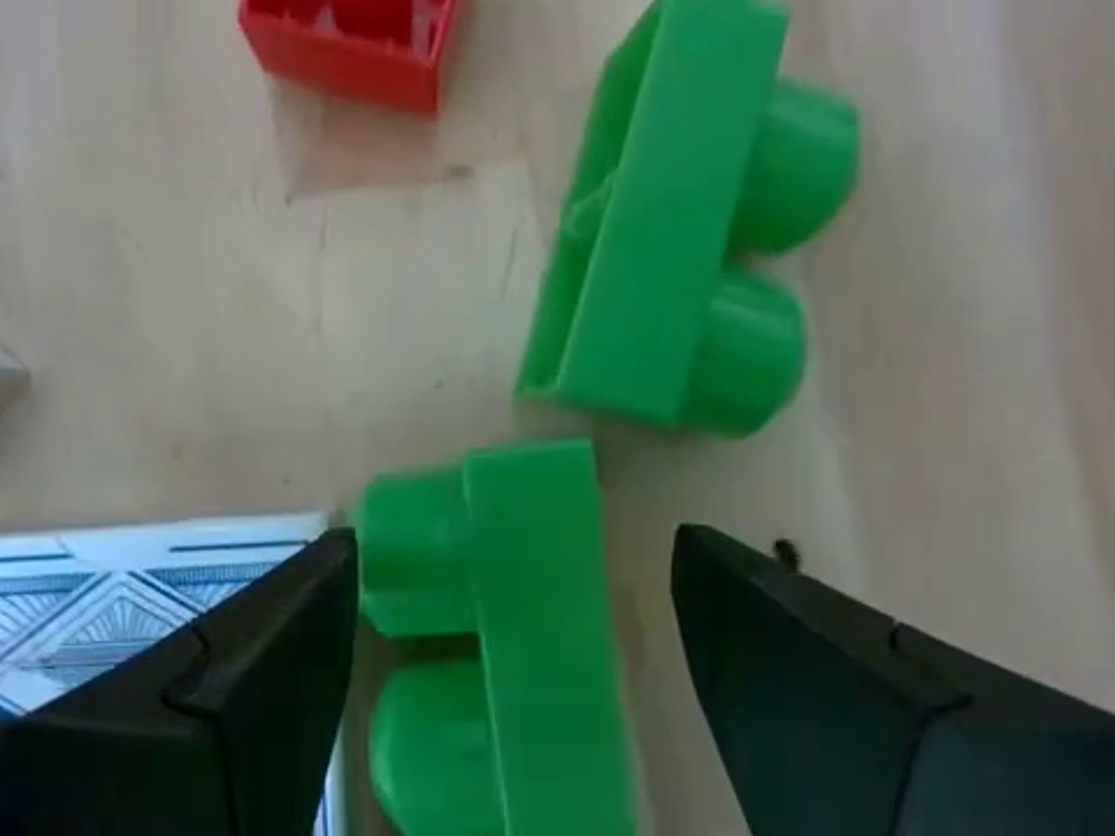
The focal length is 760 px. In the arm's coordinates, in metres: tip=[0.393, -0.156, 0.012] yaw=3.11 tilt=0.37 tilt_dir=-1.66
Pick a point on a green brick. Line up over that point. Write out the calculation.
Green brick: pixel (495, 616)
Going straight down, the gripper lands at: (525, 555)
Offset right in the picture ≈ -0.005 m
Offset up in the picture ≈ -0.007 m
Picture right, in the arm's axes = (cos(yaw), sin(yaw)) = (cos(3.11), sin(3.11)) = (-1.000, 0.032)
Picture up, in the arm's axes = (-sin(yaw), cos(yaw)) = (-0.032, -1.000)
Move = offset right × picture right + offset up × picture up = -0.005 × (-1.000, 0.032) + (-0.007) × (-0.032, -1.000) = (0.005, 0.007) m
Target = tip + move = (0.393, -0.156) + (0.005, 0.007) = (0.398, -0.149) m
Length of the move = √(0.005² + 0.007²) = 0.009 m
Lined up before moving (within 0.02 m)? 0.009 < 0.02, so yes
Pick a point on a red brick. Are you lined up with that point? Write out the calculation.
Red brick: pixel (354, 42)
Going straight down, the gripper lands at: (525, 555)
Offset right in the picture ≈ -0.025 m
Offset up in the picture ≈ 0.077 m
Picture right, in the arm's axes = (cos(yaw), sin(yaw)) = (cos(3.11), sin(3.11)) = (-1.000, 0.032)
Picture up, in the arm's axes = (-sin(yaw), cos(yaw)) = (-0.032, -1.000)
Move = offset right × picture right + offset up × picture up = -0.025 × (-1.000, 0.032) + 0.077 × (-0.032, -1.000) = (0.023, -0.078) m
Target = tip + move = (0.393, -0.156) + (0.023, -0.078) = (0.416, -0.234) m
Length of the move = √(0.023² + (-0.078)²) = 0.081 m
Lined up (within 0.02 m)? 0.081 ≥ 0.02, so no
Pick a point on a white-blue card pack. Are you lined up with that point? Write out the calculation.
White-blue card pack: pixel (114, 625)
Going straight down, the gripper lands at: (525, 555)
Offset right in the picture ≈ -0.063 m
Offset up in the picture ≈ -0.012 m
Picture right, in the arm's axes = (cos(yaw), sin(yaw)) = (cos(3.11), sin(3.11)) = (-1.000, 0.032)
Picture up, in the arm's axes = (-sin(yaw), cos(yaw)) = (-0.032, -1.000)
Move = offset right × picture right + offset up × picture up = -0.063 × (-1.000, 0.032) + (-0.012) × (-0.032, -1.000) = (0.063, 0.010) m
Target = tip + move = (0.393, -0.156) + (0.063, 0.010) = (0.456, -0.146) m
Length of the move = √(0.063² + 0.010²) = 0.064 m
Lined up (within 0.02 m)? 0.064 ≥ 0.02, so no
